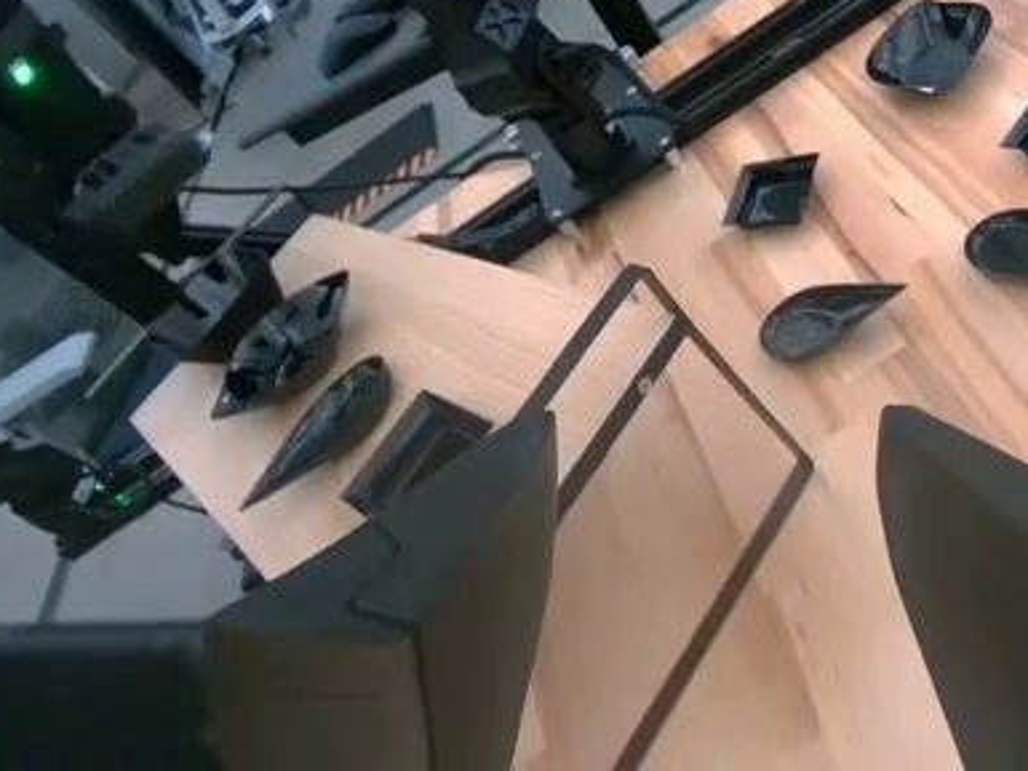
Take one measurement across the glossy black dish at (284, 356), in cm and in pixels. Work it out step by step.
Real size ≈ 10.0 cm
Edge pixels: (220, 418), (345, 293)
Apparent size = √((345 - 220)² + (418 - 293)²) = 177 px
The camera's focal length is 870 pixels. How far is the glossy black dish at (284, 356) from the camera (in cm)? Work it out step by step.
Depth = focal length × real size / apparent size = 870 × 10.0 / 177 = 49.2 cm
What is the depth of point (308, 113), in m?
1.139
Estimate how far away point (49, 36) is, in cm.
41.3
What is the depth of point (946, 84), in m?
0.588
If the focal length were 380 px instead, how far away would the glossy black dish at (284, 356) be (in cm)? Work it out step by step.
Depth = focal length × real size / apparent size = 380 × 10.0 / 177 = 21.5 cm
